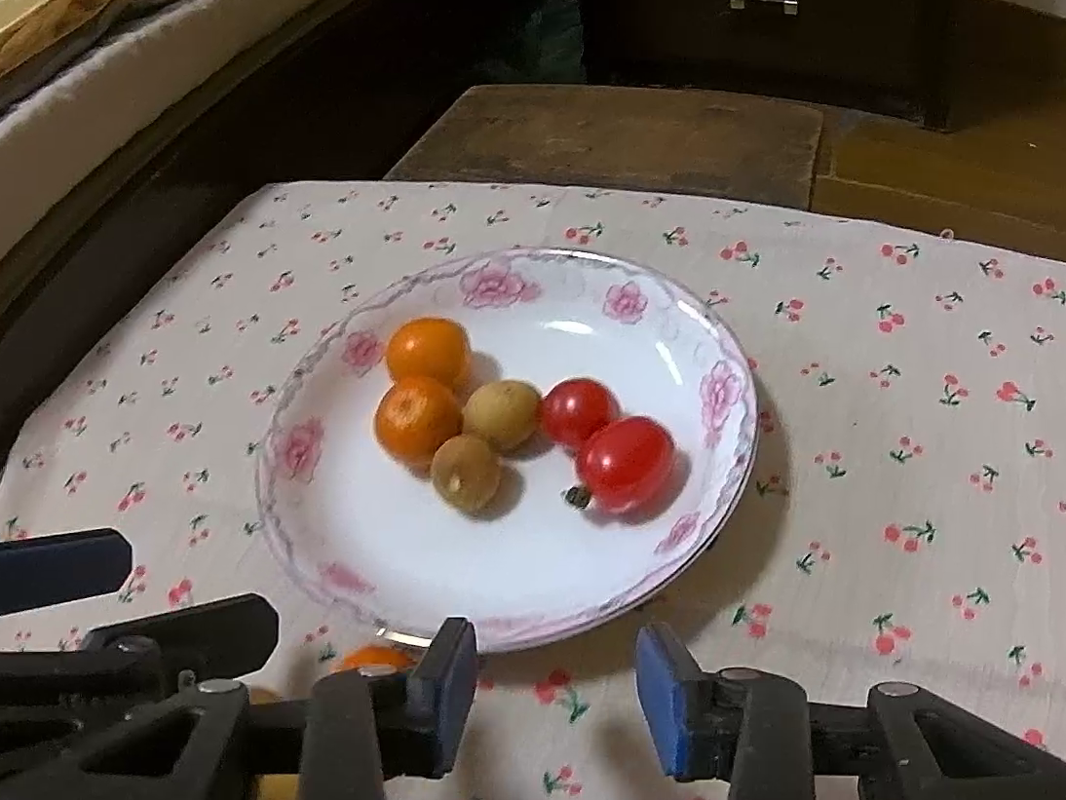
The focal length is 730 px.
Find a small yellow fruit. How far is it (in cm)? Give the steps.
Position in the image: (500, 410)
Opposite edges: (472, 395), (535, 428)
Size in the image = sqrt((535 - 472)^2 + (428 - 395)^2) = 71 px
Physical size ≈ 2.6 cm
Distance from the camera = focal length * physical size / size in the image = 730 * 2.6 / 71 = 26.7 cm
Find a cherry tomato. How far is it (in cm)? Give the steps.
Position in the image: (576, 405)
Opposite edges: (548, 434), (602, 386)
Size in the image = sqrt((602 - 548)^2 + (434 - 386)^2) = 72 px
Physical size ≈ 2.7 cm
Distance from the camera = focal length * physical size / size in the image = 730 * 2.7 / 72 = 27.4 cm
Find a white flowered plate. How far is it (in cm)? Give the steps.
Position in the image: (360, 533)
Opposite edges: (259, 503), (755, 398)
Size in the image = sqrt((755 - 259)^2 + (503 - 398)^2) = 507 px
Physical size ≈ 18.2 cm
Distance from the camera = focal length * physical size / size in the image = 730 * 18.2 / 507 = 26.2 cm
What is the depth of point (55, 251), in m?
0.351
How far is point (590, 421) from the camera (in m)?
0.261
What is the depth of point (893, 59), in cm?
79.2
